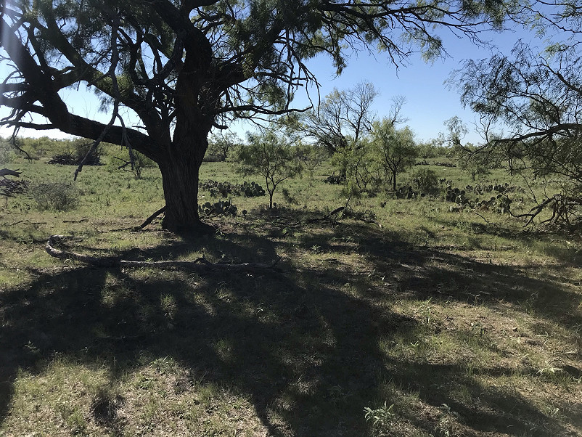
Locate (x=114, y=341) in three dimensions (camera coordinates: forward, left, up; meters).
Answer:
(3.96, 1.99, -1.38)

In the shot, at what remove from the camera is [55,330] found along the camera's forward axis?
4.17 metres

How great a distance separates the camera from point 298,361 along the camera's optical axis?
11.7ft

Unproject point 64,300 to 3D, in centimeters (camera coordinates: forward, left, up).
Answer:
(488, 314, -113)

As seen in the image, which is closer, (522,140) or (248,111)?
(522,140)

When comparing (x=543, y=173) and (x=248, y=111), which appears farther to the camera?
(x=248, y=111)

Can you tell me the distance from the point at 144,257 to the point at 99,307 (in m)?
2.19

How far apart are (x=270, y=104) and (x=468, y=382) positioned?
8.16 metres

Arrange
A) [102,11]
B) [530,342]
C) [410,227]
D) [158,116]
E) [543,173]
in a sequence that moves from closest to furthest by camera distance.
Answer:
[530,342] < [102,11] < [543,173] < [158,116] < [410,227]

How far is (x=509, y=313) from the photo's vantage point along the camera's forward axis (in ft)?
15.0

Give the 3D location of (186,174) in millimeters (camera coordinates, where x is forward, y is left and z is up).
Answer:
(9180, 2736, 1146)

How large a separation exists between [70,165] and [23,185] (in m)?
22.3

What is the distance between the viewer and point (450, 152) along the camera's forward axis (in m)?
9.16

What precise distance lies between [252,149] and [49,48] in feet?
26.2

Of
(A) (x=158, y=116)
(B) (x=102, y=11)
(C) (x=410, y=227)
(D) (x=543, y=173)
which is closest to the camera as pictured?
(B) (x=102, y=11)

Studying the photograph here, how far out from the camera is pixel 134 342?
13.1 ft

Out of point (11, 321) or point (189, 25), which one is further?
point (189, 25)

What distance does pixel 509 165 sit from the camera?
7512 mm

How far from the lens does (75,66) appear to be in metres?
6.92

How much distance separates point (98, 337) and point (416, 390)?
11.2ft

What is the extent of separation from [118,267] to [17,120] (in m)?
3.10

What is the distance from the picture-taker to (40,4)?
6320 mm

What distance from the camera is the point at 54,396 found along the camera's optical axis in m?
3.05
